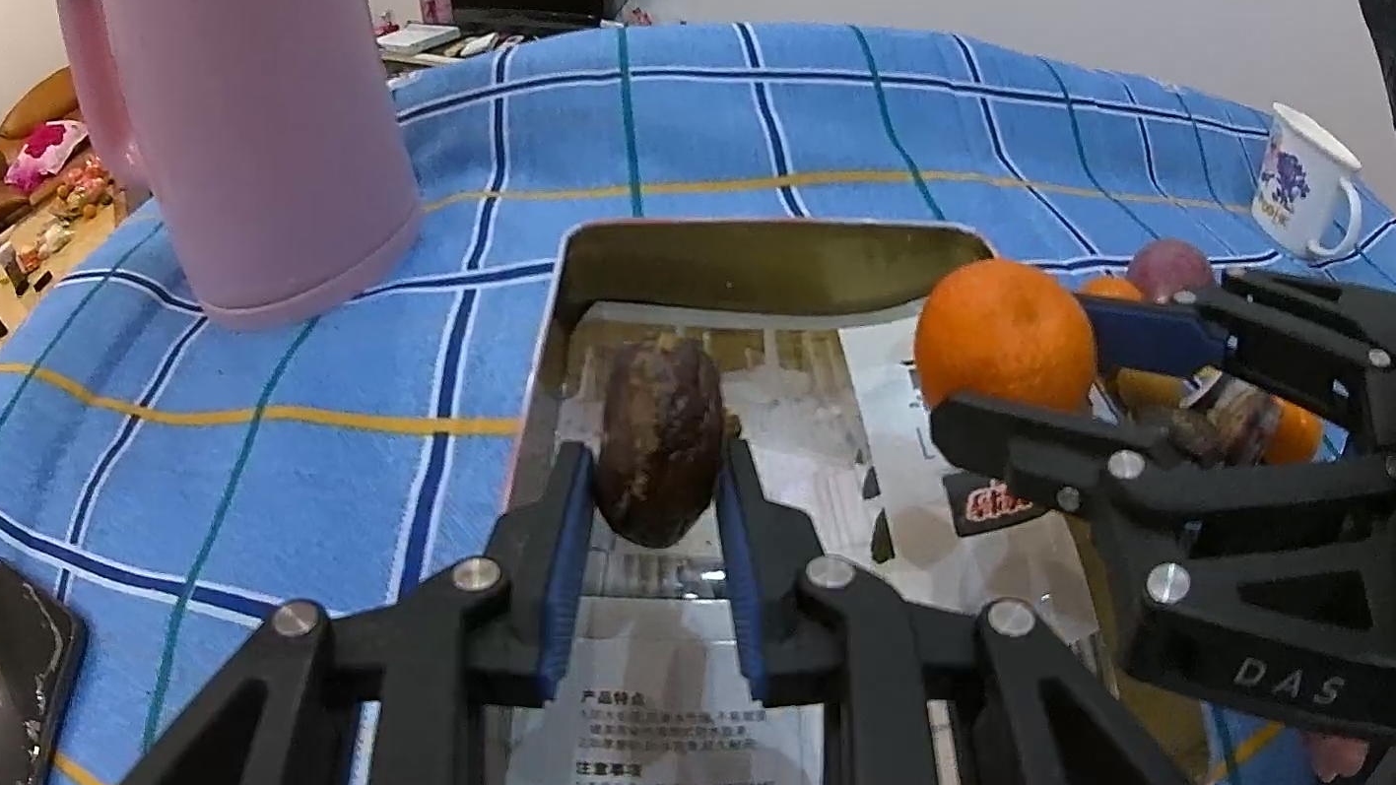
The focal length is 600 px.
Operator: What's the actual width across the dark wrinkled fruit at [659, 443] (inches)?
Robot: 0.8 inches
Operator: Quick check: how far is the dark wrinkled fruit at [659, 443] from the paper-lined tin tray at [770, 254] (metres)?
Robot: 0.123 metres
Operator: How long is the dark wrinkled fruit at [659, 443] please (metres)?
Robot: 0.039 metres
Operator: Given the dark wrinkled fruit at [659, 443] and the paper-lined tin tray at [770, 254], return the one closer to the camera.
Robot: the dark wrinkled fruit
